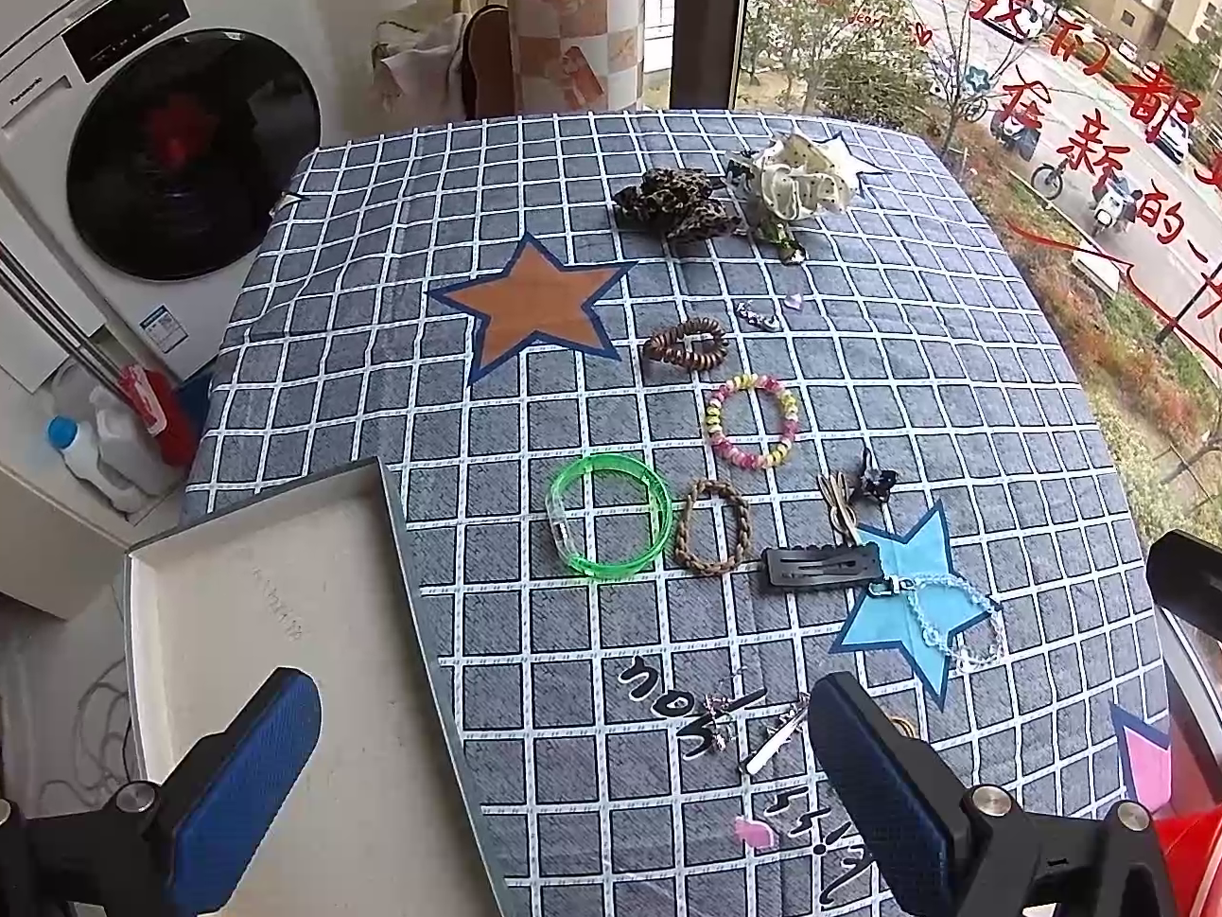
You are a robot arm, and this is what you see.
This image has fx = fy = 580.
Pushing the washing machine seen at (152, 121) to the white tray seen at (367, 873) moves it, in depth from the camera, closer
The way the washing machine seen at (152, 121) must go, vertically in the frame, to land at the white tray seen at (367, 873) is down.
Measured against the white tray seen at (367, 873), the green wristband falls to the right in the image.
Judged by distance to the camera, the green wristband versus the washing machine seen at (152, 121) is closer.
